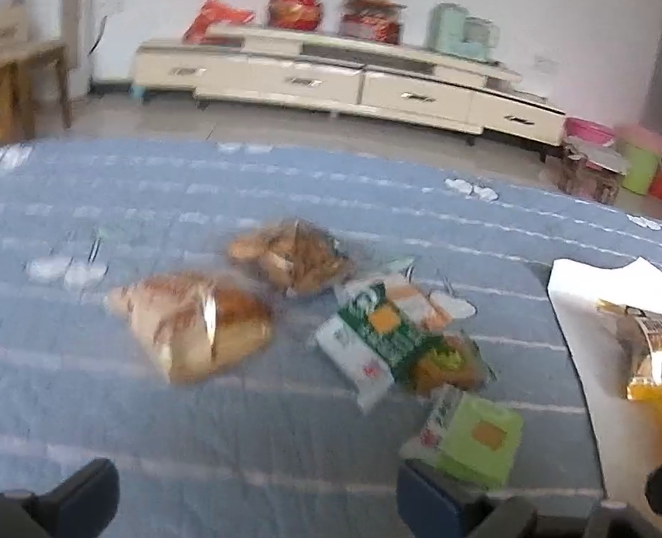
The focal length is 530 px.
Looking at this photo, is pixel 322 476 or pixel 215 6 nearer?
pixel 322 476

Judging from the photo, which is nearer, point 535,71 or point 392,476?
point 392,476

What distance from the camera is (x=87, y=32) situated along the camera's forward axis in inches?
96.94

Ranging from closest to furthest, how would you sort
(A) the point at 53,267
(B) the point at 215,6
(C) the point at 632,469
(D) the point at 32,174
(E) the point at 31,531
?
(E) the point at 31,531 < (C) the point at 632,469 < (A) the point at 53,267 < (D) the point at 32,174 < (B) the point at 215,6

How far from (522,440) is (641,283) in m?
0.243

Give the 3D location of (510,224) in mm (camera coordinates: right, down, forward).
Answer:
(203, -54, 572)

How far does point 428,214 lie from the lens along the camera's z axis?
1.808 feet

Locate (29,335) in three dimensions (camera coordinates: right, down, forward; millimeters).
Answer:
(-194, 38, 299)

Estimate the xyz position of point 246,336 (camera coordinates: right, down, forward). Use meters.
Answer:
(-0.049, 0.039, 0.305)

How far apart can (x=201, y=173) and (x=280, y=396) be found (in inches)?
13.23

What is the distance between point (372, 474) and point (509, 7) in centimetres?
295.6

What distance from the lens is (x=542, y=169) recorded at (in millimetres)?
2662

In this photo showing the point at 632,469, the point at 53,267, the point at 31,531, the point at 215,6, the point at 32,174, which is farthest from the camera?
the point at 215,6

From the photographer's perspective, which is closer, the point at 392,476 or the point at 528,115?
the point at 392,476

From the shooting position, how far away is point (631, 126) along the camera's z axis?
9.028 ft

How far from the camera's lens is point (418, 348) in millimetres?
305

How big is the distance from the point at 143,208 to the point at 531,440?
37.8 cm

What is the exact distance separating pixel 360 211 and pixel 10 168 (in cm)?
40.0

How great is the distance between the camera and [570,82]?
2.754 meters

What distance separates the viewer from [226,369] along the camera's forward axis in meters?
0.303

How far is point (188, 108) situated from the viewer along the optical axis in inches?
102.25

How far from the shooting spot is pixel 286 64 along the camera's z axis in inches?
97.97

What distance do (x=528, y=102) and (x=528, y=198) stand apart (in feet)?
7.496
